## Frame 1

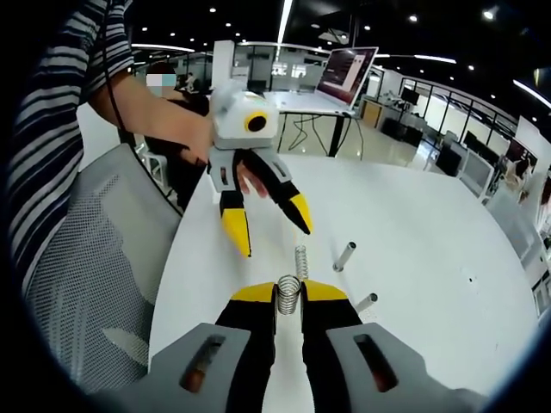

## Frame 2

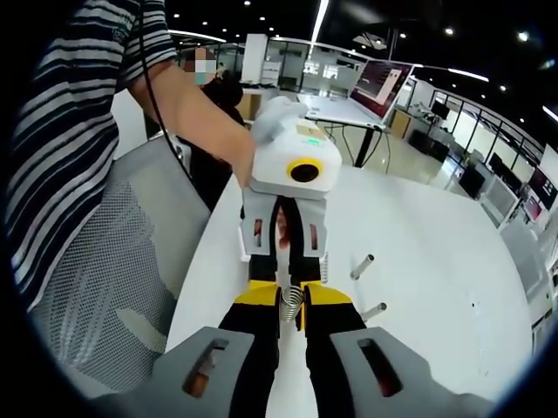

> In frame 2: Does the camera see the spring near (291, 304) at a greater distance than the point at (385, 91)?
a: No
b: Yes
a: No
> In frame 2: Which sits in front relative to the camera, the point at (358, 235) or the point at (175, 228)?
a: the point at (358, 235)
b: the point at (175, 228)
b: the point at (175, 228)
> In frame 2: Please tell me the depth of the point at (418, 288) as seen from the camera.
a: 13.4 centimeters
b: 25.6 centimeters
b: 25.6 centimeters
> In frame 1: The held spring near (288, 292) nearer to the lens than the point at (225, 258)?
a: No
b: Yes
b: Yes
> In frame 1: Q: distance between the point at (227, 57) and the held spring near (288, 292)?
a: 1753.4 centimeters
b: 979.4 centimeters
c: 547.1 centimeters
c: 547.1 centimeters
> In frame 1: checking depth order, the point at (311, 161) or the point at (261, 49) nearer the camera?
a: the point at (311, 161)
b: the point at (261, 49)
a: the point at (311, 161)
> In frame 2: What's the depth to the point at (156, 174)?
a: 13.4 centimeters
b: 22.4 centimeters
b: 22.4 centimeters
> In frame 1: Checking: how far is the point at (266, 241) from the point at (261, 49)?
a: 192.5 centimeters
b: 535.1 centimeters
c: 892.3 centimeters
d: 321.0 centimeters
b: 535.1 centimeters
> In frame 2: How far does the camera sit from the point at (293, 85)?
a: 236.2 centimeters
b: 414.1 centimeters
b: 414.1 centimeters
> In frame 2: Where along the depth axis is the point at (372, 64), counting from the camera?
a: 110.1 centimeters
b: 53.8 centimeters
b: 53.8 centimeters
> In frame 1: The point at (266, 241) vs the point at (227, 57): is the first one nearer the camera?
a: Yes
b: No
a: Yes
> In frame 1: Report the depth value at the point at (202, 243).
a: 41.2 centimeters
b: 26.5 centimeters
b: 26.5 centimeters
